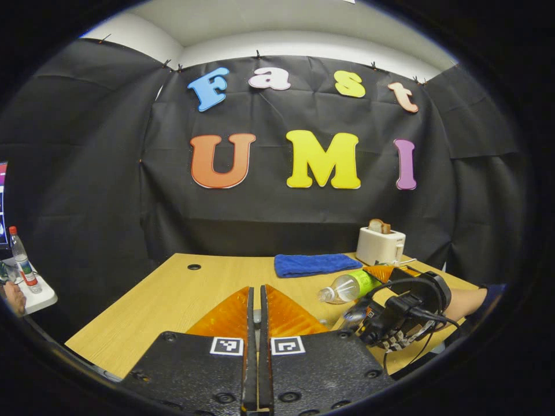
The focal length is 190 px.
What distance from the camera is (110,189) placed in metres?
0.52

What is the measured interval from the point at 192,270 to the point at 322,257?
0.49m

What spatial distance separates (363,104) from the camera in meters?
0.77

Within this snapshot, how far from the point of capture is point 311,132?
2.520 ft

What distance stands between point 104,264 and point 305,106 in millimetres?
1204

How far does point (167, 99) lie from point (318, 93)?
2.690ft

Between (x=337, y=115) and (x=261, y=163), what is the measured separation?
47.6 cm

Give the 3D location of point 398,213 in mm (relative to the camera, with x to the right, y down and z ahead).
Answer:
(599, 26, 768)

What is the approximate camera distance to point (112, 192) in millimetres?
531

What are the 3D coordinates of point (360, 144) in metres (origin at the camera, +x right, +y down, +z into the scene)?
(0.400, -0.337, 0.767)

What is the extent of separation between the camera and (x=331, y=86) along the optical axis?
77.1cm

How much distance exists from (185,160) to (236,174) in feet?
0.86

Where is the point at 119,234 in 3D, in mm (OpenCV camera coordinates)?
(-658, 127, 557)

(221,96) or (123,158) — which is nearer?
(123,158)

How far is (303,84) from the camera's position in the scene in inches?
30.52

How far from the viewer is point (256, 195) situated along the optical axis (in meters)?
0.76

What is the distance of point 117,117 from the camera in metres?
0.49

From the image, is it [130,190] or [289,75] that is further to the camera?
[289,75]

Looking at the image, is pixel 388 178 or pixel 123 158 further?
pixel 388 178

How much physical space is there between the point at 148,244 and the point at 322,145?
0.96 meters

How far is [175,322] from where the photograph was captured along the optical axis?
27.7 cm
